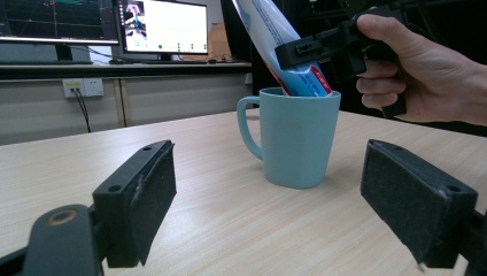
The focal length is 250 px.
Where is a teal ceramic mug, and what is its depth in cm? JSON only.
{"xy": [298, 117], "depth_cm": 24.2}
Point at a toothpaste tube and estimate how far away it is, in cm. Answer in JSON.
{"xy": [301, 79], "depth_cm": 25.7}
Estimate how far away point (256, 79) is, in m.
1.463
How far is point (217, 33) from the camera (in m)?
3.370
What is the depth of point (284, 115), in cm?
24.5
